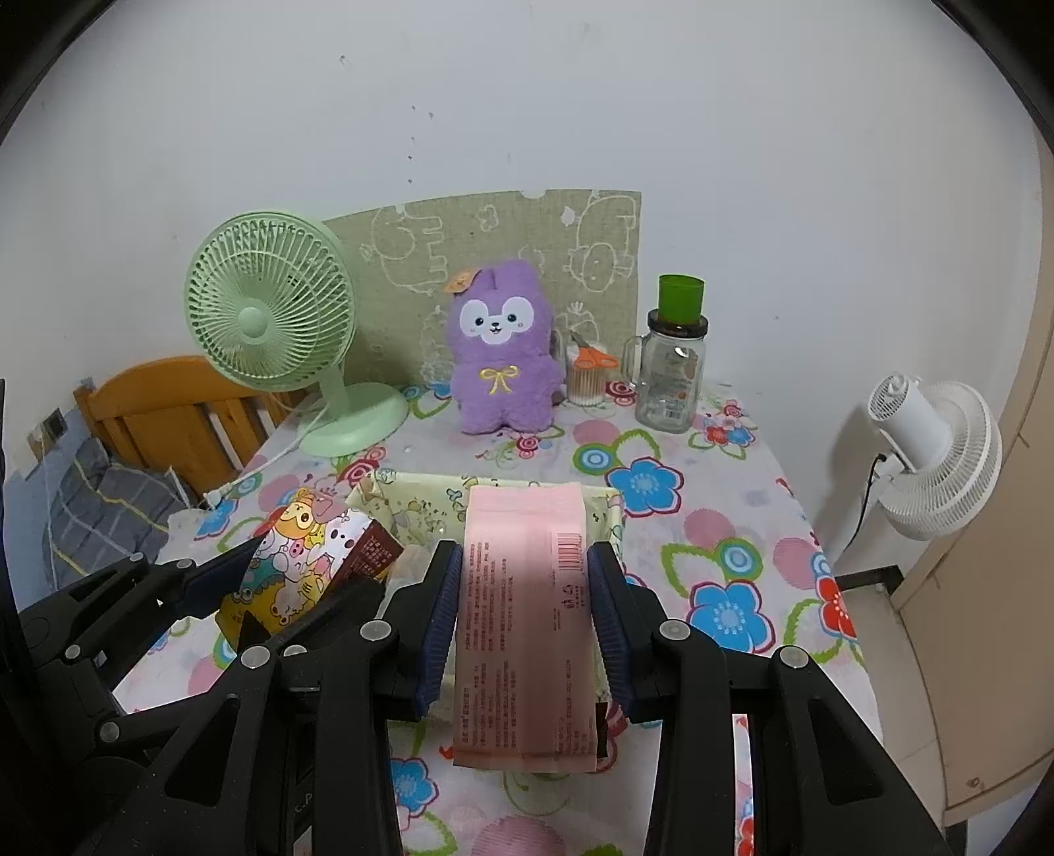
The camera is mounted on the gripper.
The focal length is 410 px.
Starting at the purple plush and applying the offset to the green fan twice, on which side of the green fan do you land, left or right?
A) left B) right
A)
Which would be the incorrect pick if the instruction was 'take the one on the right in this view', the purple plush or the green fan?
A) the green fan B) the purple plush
A)
